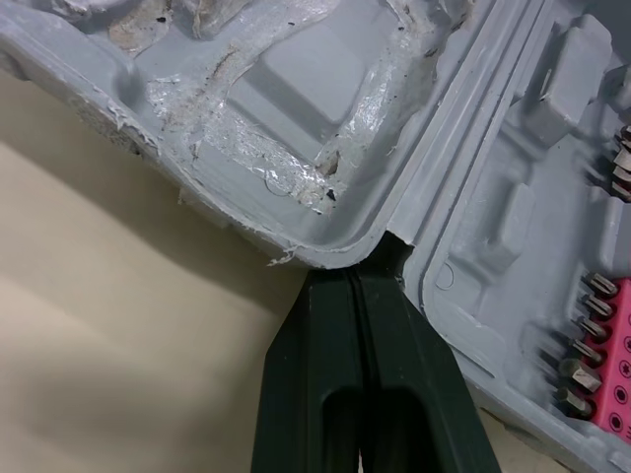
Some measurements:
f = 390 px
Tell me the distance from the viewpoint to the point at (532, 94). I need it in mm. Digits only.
136
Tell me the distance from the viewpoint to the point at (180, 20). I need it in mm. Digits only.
99
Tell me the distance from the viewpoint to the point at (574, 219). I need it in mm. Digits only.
133
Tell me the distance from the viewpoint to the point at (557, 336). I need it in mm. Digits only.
119
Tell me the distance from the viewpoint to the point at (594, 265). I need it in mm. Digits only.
129
